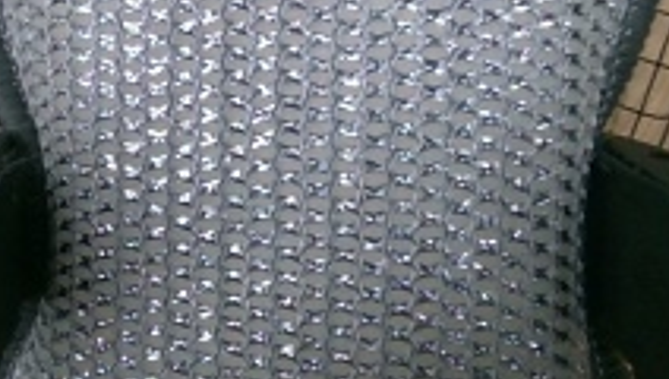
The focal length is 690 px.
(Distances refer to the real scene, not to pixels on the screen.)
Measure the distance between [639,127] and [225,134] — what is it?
14.7cm

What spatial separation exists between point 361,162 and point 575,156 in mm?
25

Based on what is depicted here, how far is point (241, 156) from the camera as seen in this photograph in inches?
3.09

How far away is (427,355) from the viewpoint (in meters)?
0.085

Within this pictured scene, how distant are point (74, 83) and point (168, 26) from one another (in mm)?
13

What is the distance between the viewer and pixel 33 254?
81 mm

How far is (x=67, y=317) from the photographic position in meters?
0.083

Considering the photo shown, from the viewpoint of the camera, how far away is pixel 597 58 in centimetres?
8.4

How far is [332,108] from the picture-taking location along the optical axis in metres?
0.079

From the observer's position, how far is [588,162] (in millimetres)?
87

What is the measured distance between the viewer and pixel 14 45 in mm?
75

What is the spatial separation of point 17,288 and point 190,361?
0.075 feet

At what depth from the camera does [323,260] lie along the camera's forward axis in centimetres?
8.2

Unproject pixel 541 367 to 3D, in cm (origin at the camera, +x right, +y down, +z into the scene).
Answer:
(2.4, 2.1, 8.8)

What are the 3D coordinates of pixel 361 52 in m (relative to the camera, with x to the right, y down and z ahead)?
(0.003, -0.016, 0.078)

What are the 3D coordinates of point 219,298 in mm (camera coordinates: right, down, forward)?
(-14, 13, 81)

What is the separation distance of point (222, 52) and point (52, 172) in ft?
0.085

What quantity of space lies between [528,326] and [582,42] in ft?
0.111
